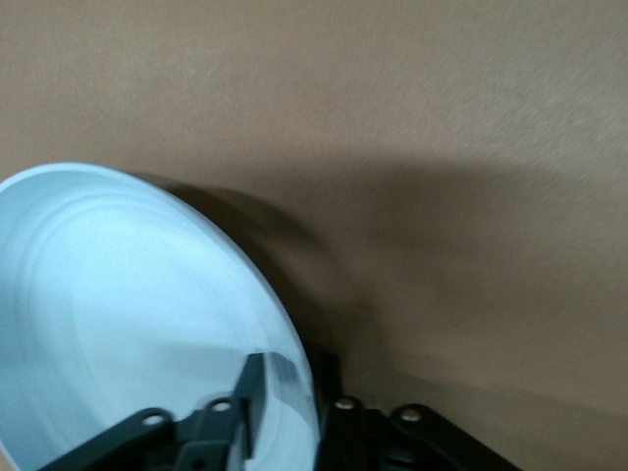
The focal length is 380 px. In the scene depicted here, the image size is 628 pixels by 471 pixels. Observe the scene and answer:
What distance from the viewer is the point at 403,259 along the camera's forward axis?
0.14 meters

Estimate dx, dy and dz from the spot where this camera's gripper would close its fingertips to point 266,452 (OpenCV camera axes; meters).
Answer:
(-0.012, 0.039, 0.008)

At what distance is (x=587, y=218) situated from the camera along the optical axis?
121 mm

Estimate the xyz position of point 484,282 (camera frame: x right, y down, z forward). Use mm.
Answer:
(60, 16, 135)

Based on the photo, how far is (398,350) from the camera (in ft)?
0.49

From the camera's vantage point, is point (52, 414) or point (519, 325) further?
point (52, 414)

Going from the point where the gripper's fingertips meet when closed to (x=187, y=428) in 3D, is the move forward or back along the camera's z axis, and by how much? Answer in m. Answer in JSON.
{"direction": "back", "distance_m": 0.051}

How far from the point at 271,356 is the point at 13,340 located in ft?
0.49

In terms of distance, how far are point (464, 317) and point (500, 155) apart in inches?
2.31

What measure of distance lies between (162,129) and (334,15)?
0.09 metres

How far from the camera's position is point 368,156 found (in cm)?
14.1

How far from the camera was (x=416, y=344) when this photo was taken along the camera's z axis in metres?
0.15

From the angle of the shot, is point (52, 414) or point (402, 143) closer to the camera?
point (402, 143)

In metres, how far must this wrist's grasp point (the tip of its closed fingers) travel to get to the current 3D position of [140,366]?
0.08

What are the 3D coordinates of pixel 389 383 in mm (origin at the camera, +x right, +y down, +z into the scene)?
(29, 59, 153)

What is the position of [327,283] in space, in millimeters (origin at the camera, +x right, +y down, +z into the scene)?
(4, 19, 155)

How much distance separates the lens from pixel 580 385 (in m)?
0.13

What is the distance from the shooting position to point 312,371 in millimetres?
163

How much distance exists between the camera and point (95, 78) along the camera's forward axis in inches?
6.97

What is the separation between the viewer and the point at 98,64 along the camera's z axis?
6.89 inches

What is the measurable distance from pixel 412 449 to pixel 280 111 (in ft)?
0.41

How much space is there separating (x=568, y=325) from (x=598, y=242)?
0.03 m

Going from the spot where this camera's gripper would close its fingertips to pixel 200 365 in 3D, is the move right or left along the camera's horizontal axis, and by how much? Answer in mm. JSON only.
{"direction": "left", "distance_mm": 44}

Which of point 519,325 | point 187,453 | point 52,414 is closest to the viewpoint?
point 187,453

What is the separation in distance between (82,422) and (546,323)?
0.771 ft

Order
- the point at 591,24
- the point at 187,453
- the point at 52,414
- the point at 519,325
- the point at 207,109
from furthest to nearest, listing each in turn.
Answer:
the point at 52,414
the point at 207,109
the point at 519,325
the point at 591,24
the point at 187,453
